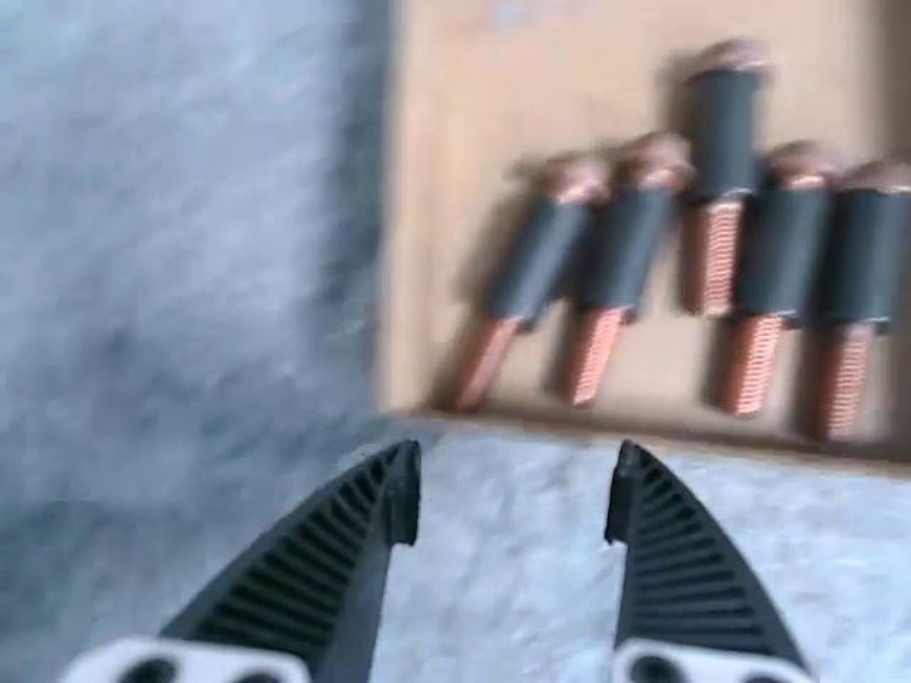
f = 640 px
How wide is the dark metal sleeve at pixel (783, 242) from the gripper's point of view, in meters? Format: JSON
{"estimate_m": 0.020}
